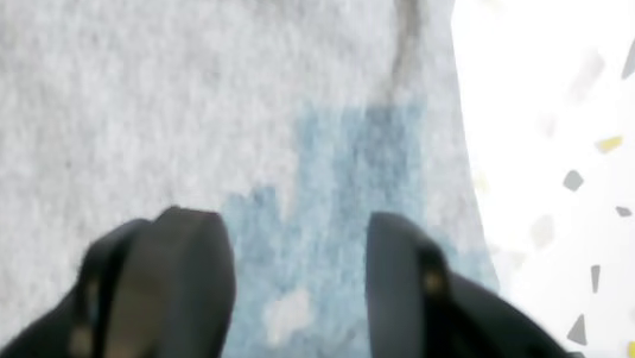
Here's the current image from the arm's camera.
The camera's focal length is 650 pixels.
Euclidean distance pixel (582, 13) to pixel (141, 113) (inches): 6.0
Euclidean distance pixel (357, 114) to pixel (5, 301) (inches): 4.8
Euclidean distance pixel (584, 48) to pixel (278, 276) (inches): 5.1
